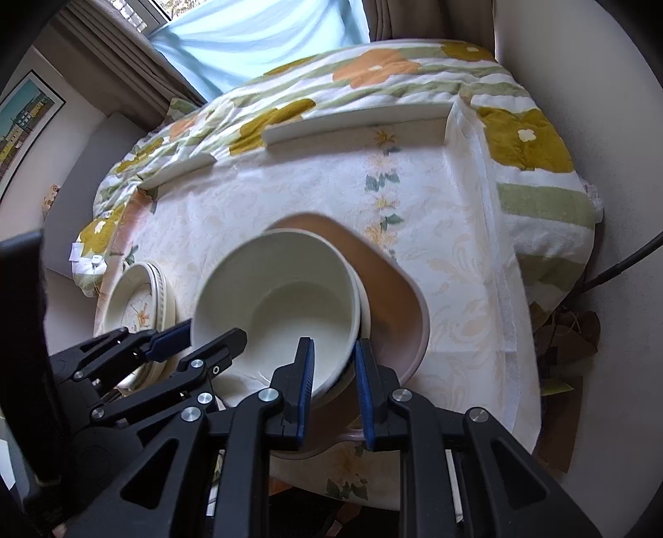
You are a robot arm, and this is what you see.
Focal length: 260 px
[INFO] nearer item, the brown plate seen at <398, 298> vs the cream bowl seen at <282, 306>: The brown plate.
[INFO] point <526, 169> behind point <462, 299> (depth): 18.2 cm.
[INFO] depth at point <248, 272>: 16.3 cm.
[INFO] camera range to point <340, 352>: 14.2 cm.
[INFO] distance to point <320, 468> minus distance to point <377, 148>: -9.4 cm.
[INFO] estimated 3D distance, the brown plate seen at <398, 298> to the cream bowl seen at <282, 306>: 7.8 cm.
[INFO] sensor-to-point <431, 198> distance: 21.8 cm.
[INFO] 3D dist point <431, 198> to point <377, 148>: 9.5 cm.
